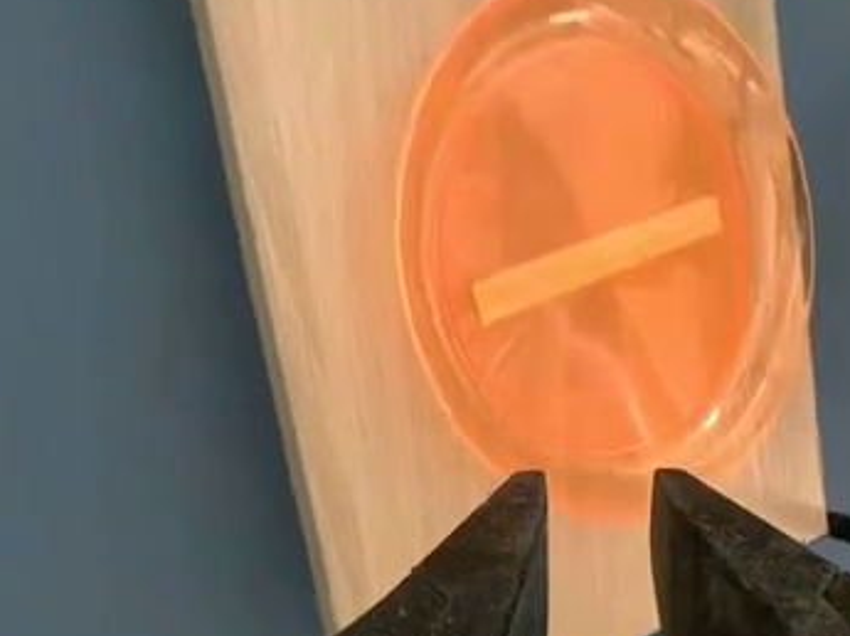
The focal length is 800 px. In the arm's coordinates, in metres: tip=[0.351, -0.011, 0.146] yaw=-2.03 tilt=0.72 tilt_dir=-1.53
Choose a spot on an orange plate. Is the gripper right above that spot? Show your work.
Orange plate: pixel (592, 134)
Going straight down, the gripper lands at: (319, 445)
Gap right in the picture ≈ 0.081 m
Gap up in the picture ≈ 0.086 m
Picture right, in the arm's axes = (cos(yaw), sin(yaw)) = (cos(-2.03), sin(-2.03)) = (-0.443, -0.896)
Picture up, in the arm's axes = (-sin(yaw), cos(yaw)) = (0.896, -0.443)
Move = gap right × picture right + gap up × picture up = 0.081 × (-0.443, -0.896) + 0.086 × (0.896, -0.443) = (0.041, -0.111) m
Target = tip + move = (0.351, -0.011) + (0.041, -0.111) = (0.392, -0.122) m
Length of the move = √(0.041² + (-0.111)²) = 0.118 m
Lined up (within 0.02 m)? 0.118 ≥ 0.02, so no
